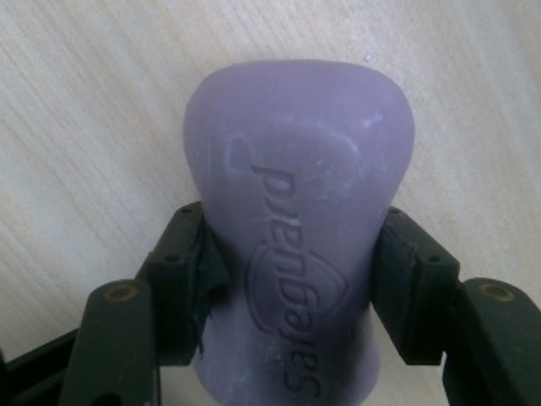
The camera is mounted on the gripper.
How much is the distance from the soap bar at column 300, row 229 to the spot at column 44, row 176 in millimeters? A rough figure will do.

Somewhere around 81 millimeters.

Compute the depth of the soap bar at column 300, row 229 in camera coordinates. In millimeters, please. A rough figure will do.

Estimated at 73 millimeters.

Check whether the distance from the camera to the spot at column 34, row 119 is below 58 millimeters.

No.

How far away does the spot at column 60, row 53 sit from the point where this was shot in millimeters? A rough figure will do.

The spot at column 60, row 53 sits about 97 millimeters away.

